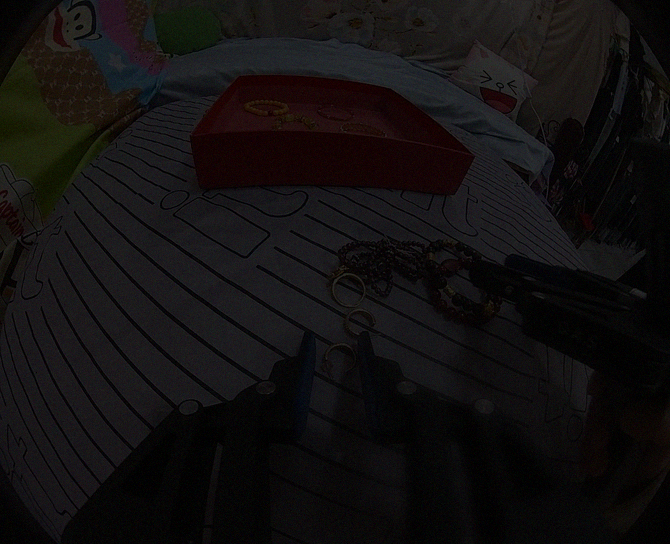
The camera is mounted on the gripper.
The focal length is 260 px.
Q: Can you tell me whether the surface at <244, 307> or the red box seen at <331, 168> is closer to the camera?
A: the surface at <244, 307>
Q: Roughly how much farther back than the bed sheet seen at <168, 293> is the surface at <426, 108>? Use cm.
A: approx. 36.4 centimetres
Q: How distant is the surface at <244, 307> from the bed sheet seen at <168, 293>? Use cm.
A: approx. 4.9 centimetres
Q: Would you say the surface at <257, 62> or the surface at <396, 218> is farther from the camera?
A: the surface at <257, 62>
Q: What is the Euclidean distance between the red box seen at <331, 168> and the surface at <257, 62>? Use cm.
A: approx. 48.8 centimetres
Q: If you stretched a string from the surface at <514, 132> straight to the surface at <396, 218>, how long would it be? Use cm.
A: approx. 72.3 centimetres
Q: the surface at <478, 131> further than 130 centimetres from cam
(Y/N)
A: N
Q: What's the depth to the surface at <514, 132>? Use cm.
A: approx. 55.5 centimetres
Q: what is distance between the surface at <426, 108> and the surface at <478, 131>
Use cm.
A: approx. 17.3 centimetres
